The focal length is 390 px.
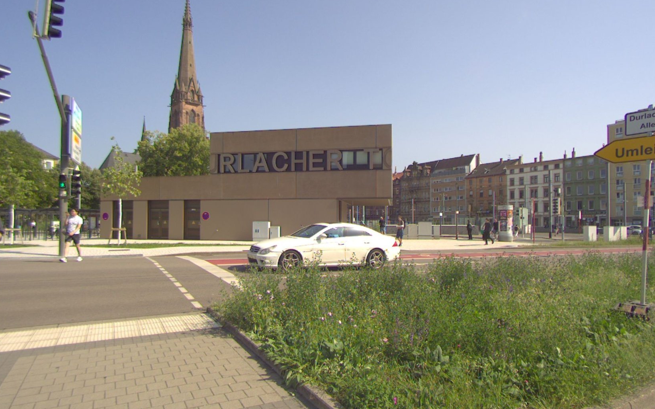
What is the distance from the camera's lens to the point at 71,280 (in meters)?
8.38

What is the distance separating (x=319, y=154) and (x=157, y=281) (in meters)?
19.3

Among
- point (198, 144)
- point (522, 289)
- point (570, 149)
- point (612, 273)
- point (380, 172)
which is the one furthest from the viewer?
point (198, 144)

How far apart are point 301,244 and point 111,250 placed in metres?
10.0

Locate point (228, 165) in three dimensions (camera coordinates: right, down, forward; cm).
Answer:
(-706, -265, 2762)

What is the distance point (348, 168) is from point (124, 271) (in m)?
18.2

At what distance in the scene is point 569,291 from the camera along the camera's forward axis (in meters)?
6.06

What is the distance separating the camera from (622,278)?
8199mm

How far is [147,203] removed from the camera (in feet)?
95.1

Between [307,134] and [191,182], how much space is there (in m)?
9.17

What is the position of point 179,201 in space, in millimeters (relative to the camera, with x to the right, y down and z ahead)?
(-10847, -244, 28263)

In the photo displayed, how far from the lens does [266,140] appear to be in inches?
1076

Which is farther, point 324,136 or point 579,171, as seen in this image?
point 324,136

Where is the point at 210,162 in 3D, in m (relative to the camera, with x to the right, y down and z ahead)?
(-8.48, -2.93, 27.96)

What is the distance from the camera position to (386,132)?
26056 millimetres

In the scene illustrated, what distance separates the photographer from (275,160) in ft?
89.8

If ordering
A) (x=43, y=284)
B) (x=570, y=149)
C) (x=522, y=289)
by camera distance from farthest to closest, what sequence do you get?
(x=43, y=284) > (x=570, y=149) > (x=522, y=289)

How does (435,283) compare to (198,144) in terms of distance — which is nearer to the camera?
(435,283)

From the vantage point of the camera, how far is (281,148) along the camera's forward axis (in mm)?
27146

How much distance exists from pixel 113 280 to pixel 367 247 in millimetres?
6908

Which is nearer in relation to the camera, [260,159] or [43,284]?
[43,284]

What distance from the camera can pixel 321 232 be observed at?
11170 millimetres

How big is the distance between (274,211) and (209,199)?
4970mm
